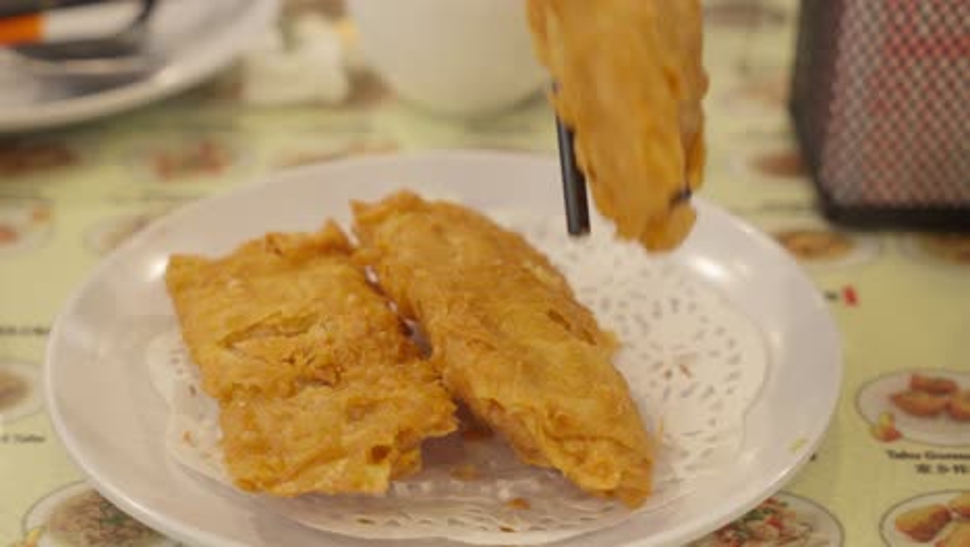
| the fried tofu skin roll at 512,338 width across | 39 mm. |
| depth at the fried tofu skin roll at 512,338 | 458 mm. |
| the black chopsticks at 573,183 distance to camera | 432 mm. |
